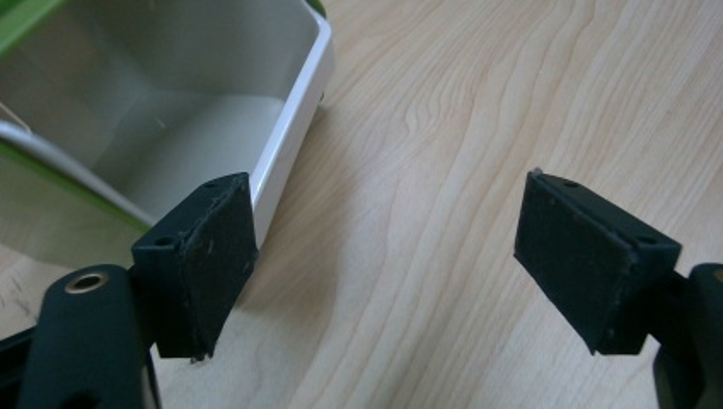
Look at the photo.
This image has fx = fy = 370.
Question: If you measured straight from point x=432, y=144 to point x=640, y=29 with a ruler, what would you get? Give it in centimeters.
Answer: 17.3 centimeters

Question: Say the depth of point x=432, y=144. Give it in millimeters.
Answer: Roughly 215 millimeters from the viewpoint.

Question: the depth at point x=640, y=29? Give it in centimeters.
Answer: About 24.9 centimeters.

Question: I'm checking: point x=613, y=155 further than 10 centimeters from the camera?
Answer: yes

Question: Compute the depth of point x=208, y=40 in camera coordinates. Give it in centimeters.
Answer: It's 21.3 centimeters away.

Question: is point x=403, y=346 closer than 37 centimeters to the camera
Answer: yes

